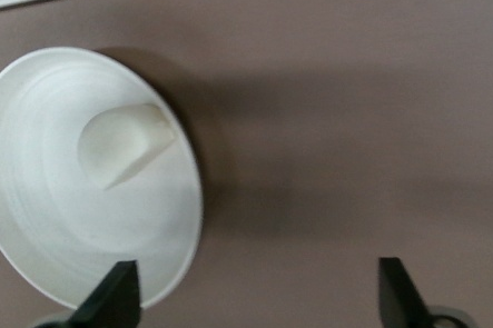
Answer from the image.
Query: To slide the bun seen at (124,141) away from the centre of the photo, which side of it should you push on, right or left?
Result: Right
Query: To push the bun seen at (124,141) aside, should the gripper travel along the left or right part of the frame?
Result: Left
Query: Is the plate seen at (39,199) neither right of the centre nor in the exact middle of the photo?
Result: Yes
